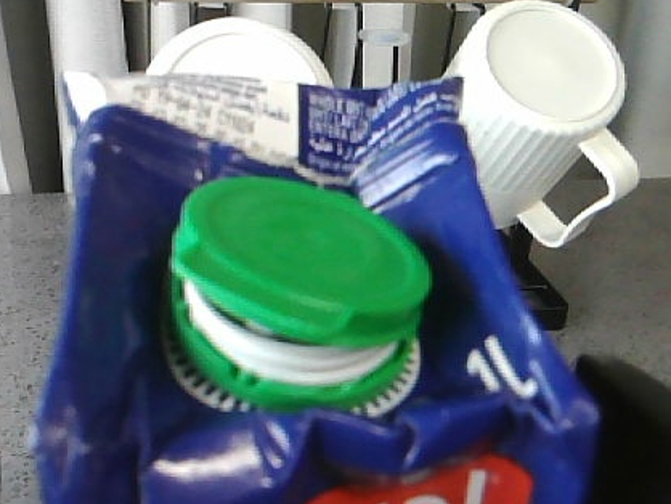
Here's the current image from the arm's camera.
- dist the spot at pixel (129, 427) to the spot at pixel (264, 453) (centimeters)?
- around 1.4 cm
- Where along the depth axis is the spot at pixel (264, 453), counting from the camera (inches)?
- around 3.1 in
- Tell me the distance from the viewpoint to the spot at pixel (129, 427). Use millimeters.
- around 78 mm
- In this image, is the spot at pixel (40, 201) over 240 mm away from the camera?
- yes
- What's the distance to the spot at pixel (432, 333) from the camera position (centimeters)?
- around 9.5 cm
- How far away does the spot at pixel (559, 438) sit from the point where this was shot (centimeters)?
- around 8.3 cm
